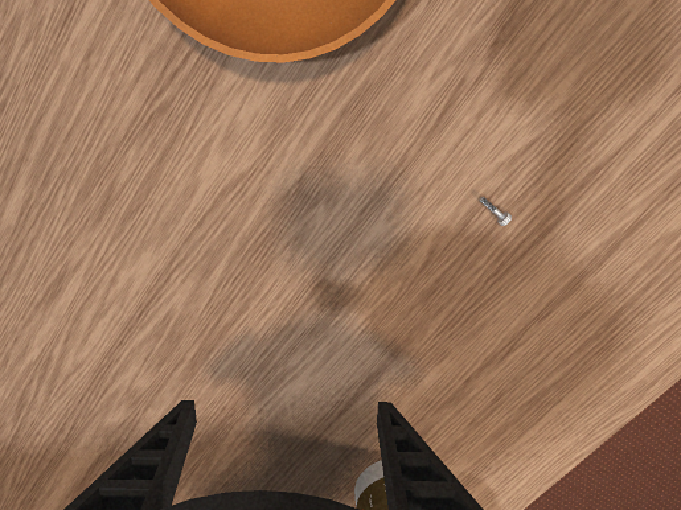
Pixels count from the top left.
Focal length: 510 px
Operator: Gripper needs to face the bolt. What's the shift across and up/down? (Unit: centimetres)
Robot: right: 10.7 centimetres, up: 2.9 centimetres
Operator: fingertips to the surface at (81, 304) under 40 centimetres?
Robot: yes
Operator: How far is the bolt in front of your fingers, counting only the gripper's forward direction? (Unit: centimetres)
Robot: 12.0 centimetres
